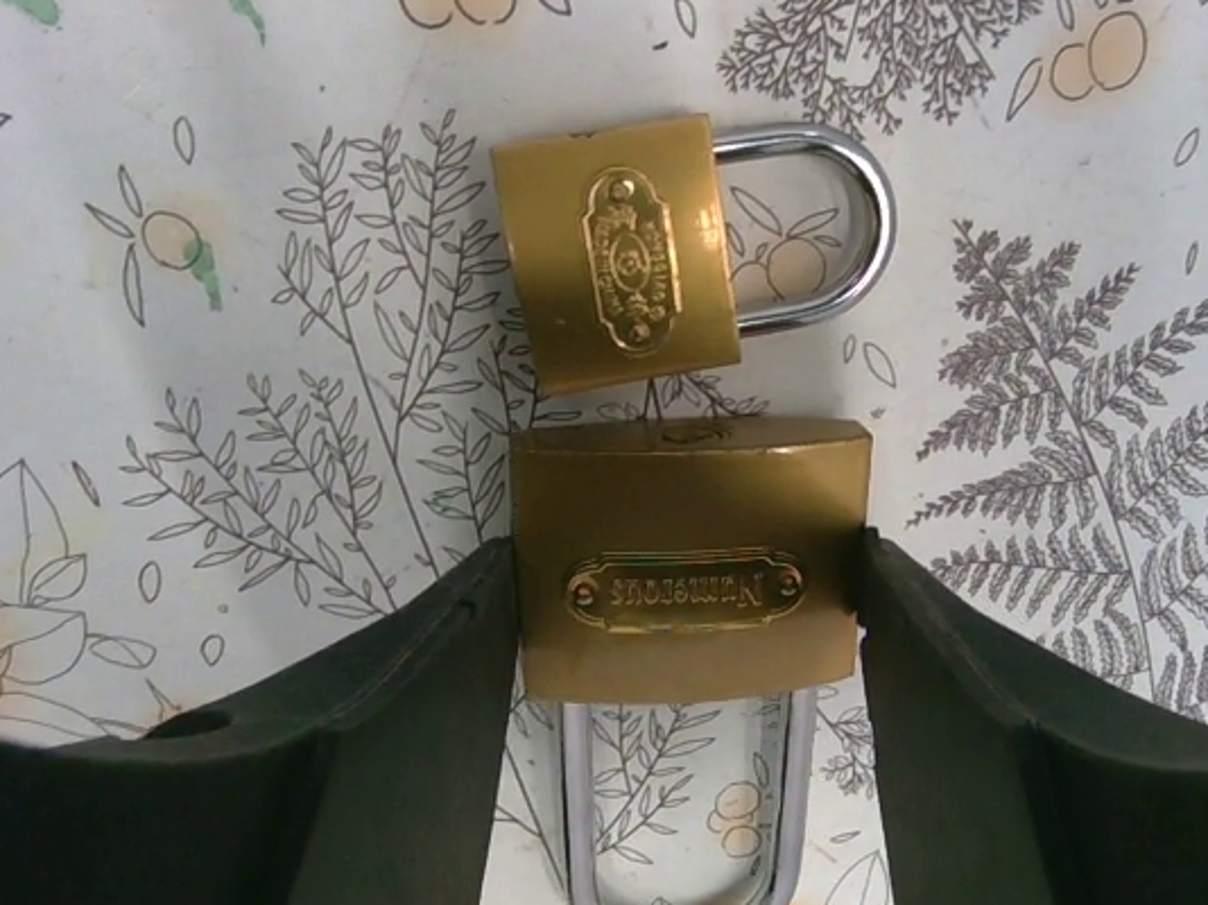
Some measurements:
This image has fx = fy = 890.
Input: What would you say the width of the smaller padlock at (616, 250) is?
Output: 3.6 cm
Input: Figure out the length of the smaller padlock at (616, 250).
Output: 5.8 cm
Input: Distance between the larger padlock at (686, 591) and the smaller padlock at (616, 250) please
Output: 5.2 cm
